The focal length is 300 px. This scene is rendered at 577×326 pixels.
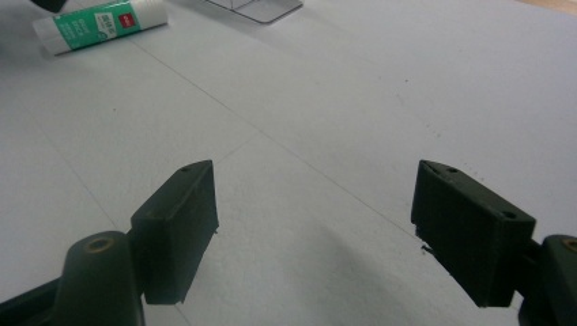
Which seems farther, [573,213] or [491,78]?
[491,78]

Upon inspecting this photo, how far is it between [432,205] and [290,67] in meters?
0.169

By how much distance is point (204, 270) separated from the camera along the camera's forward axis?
0.132 meters

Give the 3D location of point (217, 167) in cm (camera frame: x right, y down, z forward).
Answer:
(-4.0, 0.3, 16.9)

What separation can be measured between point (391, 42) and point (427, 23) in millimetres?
52

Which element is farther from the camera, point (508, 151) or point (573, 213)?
point (508, 151)

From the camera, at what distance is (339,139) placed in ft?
0.595

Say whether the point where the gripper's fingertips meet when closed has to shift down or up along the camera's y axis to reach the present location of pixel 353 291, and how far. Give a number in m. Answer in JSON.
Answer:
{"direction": "down", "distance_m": 0.049}

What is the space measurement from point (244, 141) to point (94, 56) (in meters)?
0.160

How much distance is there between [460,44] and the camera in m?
0.246

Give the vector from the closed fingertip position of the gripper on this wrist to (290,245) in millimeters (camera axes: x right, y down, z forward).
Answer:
(-8, 33, 28)

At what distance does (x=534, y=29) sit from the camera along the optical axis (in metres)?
0.260

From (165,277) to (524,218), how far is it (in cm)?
8.2

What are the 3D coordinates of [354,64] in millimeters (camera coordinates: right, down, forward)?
(52, -76, 229)

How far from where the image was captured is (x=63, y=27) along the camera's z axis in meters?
0.227

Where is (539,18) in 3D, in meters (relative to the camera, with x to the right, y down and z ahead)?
(0.232, -0.133, 0.271)

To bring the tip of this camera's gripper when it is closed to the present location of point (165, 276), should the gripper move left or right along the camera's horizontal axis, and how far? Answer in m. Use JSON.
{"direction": "left", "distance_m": 0.037}

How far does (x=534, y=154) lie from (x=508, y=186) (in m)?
0.034

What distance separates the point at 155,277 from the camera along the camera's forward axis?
6.8cm

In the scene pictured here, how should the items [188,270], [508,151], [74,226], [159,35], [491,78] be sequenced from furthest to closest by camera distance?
1. [159,35]
2. [491,78]
3. [508,151]
4. [74,226]
5. [188,270]

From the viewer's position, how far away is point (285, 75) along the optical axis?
0.726 ft

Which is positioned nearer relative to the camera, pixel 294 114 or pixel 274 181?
pixel 274 181

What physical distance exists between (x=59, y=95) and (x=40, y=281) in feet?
0.454

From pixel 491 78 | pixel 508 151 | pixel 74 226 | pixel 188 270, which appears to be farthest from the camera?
pixel 491 78

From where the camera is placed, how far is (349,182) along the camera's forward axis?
16.2cm

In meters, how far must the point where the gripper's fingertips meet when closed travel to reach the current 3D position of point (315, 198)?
0.045

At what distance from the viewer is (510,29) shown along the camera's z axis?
0.854 ft
